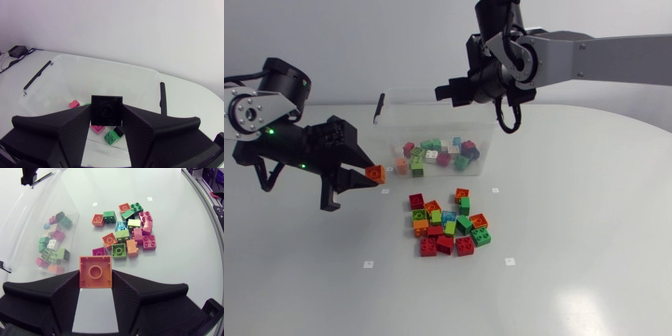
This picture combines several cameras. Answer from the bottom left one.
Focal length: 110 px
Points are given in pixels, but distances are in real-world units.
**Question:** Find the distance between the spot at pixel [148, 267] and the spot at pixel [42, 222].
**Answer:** 25.1 cm

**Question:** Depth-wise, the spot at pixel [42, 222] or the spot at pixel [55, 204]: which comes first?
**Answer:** The spot at pixel [42, 222]

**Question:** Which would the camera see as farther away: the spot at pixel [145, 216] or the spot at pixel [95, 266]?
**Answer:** The spot at pixel [145, 216]

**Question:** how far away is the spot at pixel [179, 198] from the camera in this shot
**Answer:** 28.1 cm

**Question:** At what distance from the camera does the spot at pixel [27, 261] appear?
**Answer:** 13.7 cm

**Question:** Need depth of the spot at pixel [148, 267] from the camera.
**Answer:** 23.5 cm

